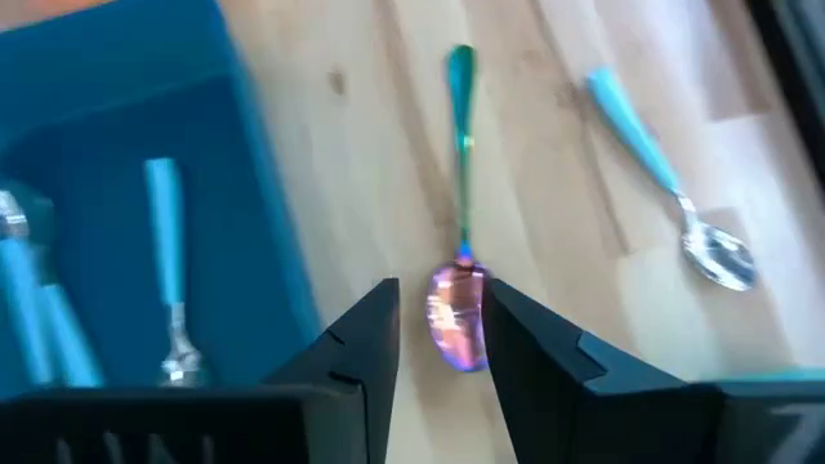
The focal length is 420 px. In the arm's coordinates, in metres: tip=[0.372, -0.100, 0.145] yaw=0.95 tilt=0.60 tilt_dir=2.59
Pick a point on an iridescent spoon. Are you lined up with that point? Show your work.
Iridescent spoon: at (454, 295)
Spot straight below the gripper: (442, 319)
Offset right in the image ≈ 0.007 m
Offset up in the image ≈ 0.013 m
Image right, in the arm's axes = (cos(yaw), sin(yaw)) = (cos(0.95), sin(0.95)) = (0.582, 0.813)
Image up, in the arm's axes = (-sin(yaw), cos(yaw)) = (-0.813, 0.582)
Move = offset right · image right + offset up · image up = 0.007 · (0.582, 0.813) + 0.013 · (-0.813, 0.582) = (-0.006, 0.013) m
Goal = tip + move = (0.372, -0.100) + (-0.006, 0.013) = (0.366, -0.087) m
Distance to move = √((-0.006)² + 0.013²) = 0.014 m
Lined up (within 0.02 m)? 0.014 < 0.02, so yes
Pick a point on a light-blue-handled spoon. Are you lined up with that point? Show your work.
Light-blue-handled spoon: at (717, 253)
Spot straight below the gripper: (442, 319)
Offset right in the image ≈ 0.169 m
Offset up in the image ≈ 0.039 m
Image right, in the arm's axes = (cos(yaw), sin(yaw)) = (cos(0.95), sin(0.95)) = (0.582, 0.813)
Image up, in the arm's axes = (-sin(yaw), cos(yaw)) = (-0.813, 0.582)
Move = offset right · image right + offset up · image up = 0.169 · (0.582, 0.813) + 0.039 · (-0.813, 0.582) = (0.067, 0.160) m
Goal = tip + move = (0.372, -0.100) + (0.067, 0.160) = (0.439, 0.060) m
Distance to move = √(0.067² + 0.160²) = 0.173 m
Lined up (within 0.02 m)? 0.173 ≥ 0.02, so no
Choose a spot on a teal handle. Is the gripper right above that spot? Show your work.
Teal handle: at (609, 94)
Spot straight below the gripper: (442, 319)
Offset right in the image ≈ 0.109 m
Offset up in the image ≈ 0.140 m
Image right, in the arm's axes = (cos(yaw), sin(yaw)) = (cos(0.95), sin(0.95)) = (0.582, 0.813)
Image up, in the arm's axes = (-sin(yaw), cos(yaw)) = (-0.813, 0.582)
Move = offset right · image right + offset up · image up = 0.109 · (0.582, 0.813) + 0.140 · (-0.813, 0.582) = (-0.050, 0.170) m
Goal = tip + move = (0.372, -0.100) + (-0.050, 0.170) = (0.322, 0.070) m
Distance to move = √((-0.050)² + 0.170²) = 0.177 m
Lined up (within 0.02 m)? 0.177 ≥ 0.02, so no
